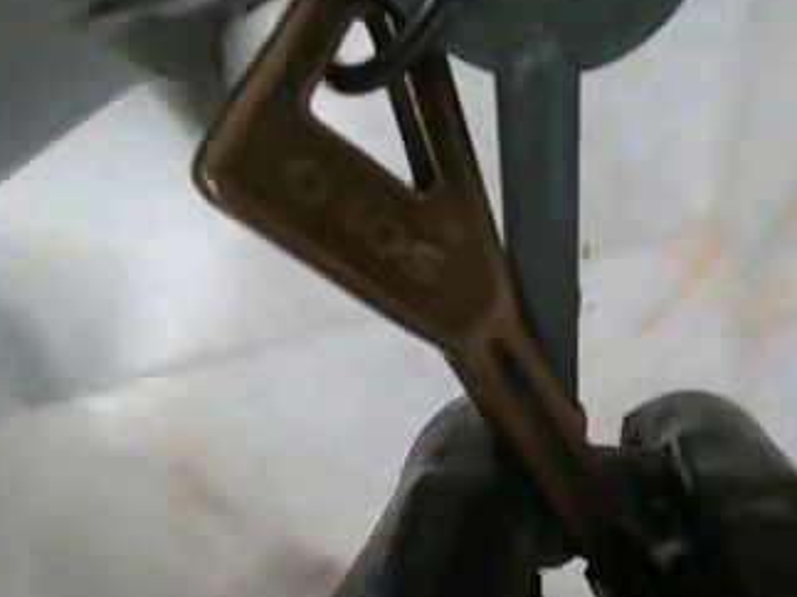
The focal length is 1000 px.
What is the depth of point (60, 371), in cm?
63.1
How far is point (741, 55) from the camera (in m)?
0.626
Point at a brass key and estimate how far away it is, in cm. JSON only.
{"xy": [420, 252], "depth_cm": 7.6}
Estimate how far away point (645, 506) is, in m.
0.078
